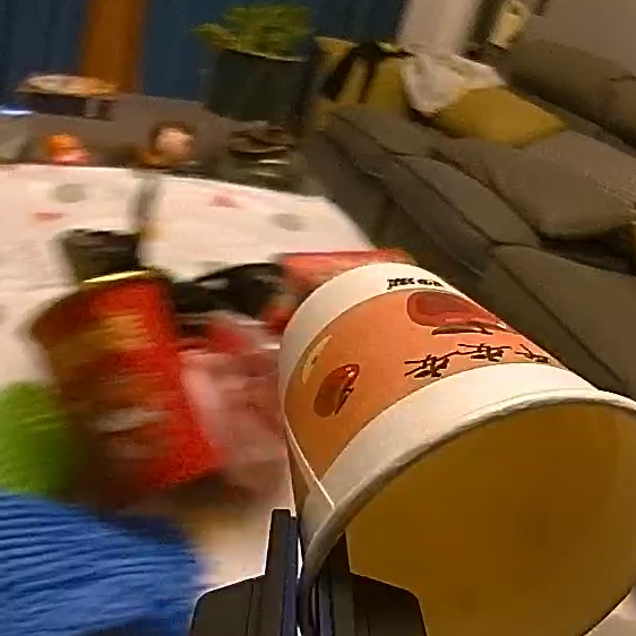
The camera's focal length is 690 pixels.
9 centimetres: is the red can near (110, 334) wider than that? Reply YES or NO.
NO

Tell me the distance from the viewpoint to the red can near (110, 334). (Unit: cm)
25.0 centimetres

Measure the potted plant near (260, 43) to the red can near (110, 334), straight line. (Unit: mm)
1318 millimetres

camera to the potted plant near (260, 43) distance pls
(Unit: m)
1.378 metres

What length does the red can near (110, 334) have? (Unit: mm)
84 millimetres

